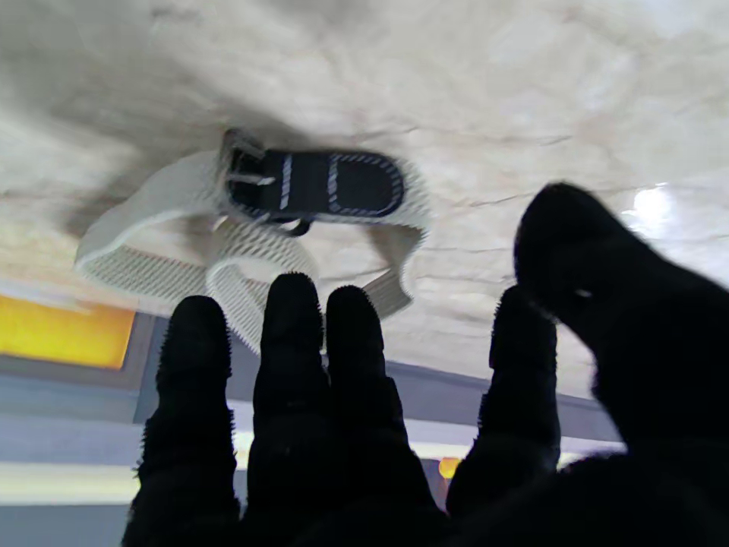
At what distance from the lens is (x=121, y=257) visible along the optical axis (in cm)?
28.8

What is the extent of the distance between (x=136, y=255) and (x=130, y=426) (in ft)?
0.68

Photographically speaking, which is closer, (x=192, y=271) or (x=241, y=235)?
(x=241, y=235)

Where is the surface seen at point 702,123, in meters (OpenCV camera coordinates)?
(0.133, -0.059, 0.161)

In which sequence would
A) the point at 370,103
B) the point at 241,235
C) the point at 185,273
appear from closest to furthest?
the point at 370,103
the point at 241,235
the point at 185,273

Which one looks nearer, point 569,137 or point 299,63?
point 299,63

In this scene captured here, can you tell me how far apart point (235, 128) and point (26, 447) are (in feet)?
1.18

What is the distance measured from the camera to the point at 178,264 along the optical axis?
0.31m

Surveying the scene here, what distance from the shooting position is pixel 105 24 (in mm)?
134

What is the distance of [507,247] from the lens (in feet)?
0.86

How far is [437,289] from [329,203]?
0.19m

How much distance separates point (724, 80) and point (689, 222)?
0.358 feet

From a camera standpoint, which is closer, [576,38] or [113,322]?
[576,38]

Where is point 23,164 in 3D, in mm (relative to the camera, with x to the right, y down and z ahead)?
(-171, -54, 206)

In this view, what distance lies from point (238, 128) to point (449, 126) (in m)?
0.09

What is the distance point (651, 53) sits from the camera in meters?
0.14

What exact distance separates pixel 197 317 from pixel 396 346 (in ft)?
1.43

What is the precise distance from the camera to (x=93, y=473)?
0.37 meters

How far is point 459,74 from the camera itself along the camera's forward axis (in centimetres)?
14.6

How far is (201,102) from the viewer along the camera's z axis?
0.536 feet

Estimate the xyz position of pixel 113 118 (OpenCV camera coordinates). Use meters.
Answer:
(-0.105, -0.065, 0.173)

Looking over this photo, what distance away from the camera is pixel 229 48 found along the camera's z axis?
140mm

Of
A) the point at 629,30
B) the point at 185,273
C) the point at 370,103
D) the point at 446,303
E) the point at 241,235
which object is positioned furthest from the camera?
the point at 446,303
